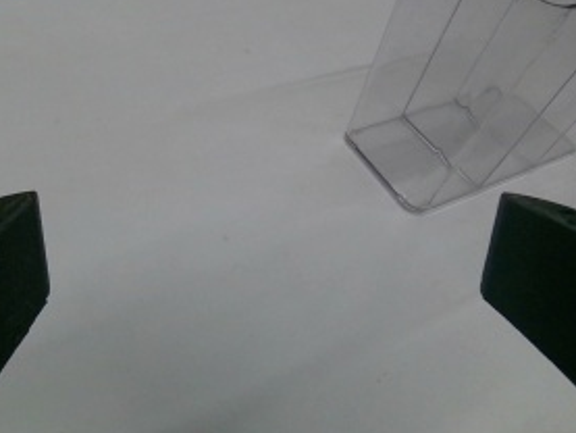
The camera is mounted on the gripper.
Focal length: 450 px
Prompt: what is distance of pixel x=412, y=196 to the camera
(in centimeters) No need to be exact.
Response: Estimated at 22 centimeters.

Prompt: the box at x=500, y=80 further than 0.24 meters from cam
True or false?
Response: false

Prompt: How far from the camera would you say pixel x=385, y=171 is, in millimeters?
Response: Pixel x=385, y=171 sits about 229 millimeters away.

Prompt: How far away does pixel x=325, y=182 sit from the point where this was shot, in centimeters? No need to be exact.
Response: Around 22 centimeters.

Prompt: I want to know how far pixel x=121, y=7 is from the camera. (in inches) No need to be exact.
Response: Roughly 11 inches from the viewpoint.

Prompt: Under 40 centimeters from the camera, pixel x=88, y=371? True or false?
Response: true

